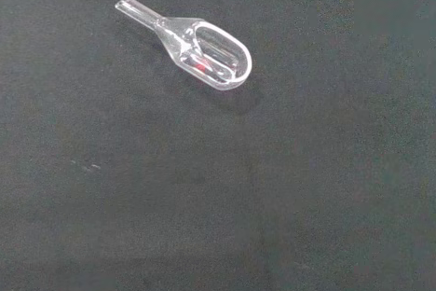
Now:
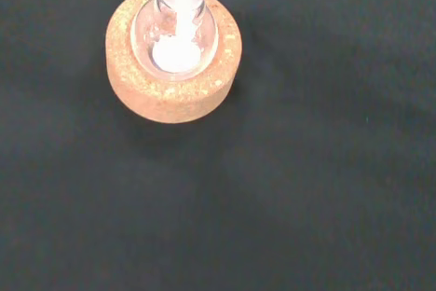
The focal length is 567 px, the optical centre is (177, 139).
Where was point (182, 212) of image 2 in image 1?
out of view
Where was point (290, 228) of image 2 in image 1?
out of view
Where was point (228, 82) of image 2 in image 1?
out of view
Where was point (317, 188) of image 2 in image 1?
out of view
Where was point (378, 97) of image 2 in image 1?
[24, 272]
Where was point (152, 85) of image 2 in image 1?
out of view
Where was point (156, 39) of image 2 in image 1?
out of view
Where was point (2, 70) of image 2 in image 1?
out of view
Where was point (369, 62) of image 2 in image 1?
[10, 231]
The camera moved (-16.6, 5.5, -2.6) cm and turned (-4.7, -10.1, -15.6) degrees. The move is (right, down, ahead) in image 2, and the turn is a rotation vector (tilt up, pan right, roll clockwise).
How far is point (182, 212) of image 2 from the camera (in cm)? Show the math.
Same point in image 1: out of view, so can't triangulate
Depth ≈ 31.8 cm
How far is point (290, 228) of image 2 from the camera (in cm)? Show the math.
Same point in image 1: out of view, so can't triangulate
Depth ≈ 31.9 cm
